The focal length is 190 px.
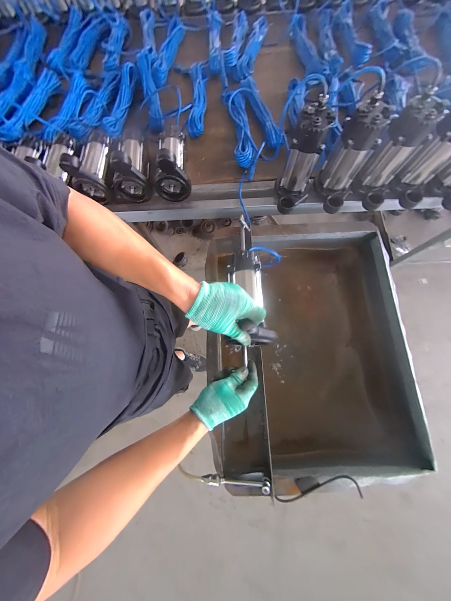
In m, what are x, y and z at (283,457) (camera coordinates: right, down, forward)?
(0.175, 0.474, 0.585)

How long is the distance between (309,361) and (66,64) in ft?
5.113

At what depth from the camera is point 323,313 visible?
0.700 metres

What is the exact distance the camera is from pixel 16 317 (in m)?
0.158

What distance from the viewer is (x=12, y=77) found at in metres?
0.832

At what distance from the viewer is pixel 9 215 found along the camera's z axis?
18.3cm

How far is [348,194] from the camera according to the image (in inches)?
26.27

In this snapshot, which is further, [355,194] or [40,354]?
[355,194]

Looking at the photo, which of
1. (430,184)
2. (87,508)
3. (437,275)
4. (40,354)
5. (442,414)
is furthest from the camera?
(437,275)

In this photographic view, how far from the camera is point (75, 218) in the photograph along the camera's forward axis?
10.56 inches

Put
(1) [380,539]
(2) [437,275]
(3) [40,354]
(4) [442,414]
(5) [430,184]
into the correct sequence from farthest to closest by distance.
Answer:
(2) [437,275]
(4) [442,414]
(1) [380,539]
(5) [430,184]
(3) [40,354]

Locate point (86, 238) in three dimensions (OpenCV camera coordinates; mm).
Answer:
(-202, -90, 280)

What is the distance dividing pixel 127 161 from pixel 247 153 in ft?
1.282

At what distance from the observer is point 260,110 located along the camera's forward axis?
72.7 centimetres

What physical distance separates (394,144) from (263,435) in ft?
2.778

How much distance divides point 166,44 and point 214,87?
1.094 ft

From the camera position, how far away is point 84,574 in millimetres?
1547

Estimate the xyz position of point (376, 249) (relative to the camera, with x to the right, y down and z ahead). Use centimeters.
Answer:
(51.3, -17.4, 65.4)

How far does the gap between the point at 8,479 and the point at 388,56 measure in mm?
1482

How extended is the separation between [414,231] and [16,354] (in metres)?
2.163

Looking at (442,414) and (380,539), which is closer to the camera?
(380,539)

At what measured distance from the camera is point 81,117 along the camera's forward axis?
2.382 feet

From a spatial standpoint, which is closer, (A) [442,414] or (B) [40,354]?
(B) [40,354]
